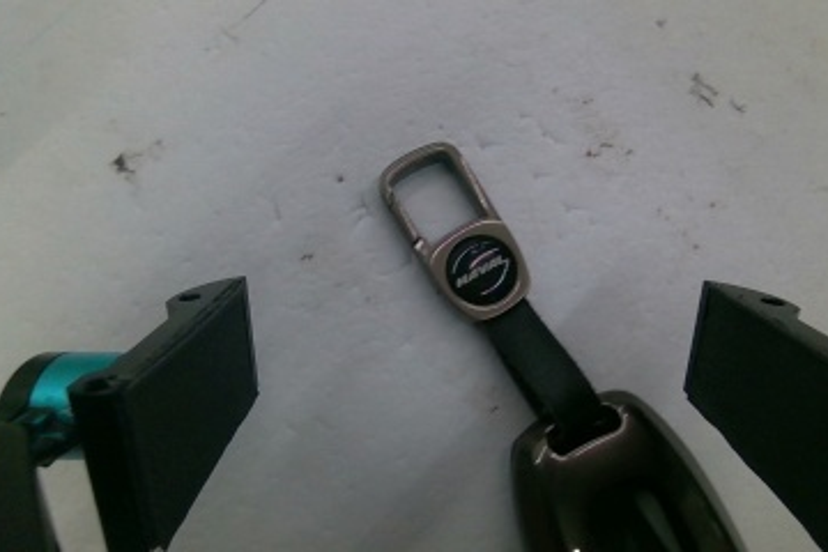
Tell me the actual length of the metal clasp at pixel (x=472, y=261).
Roughly 4.3 cm.
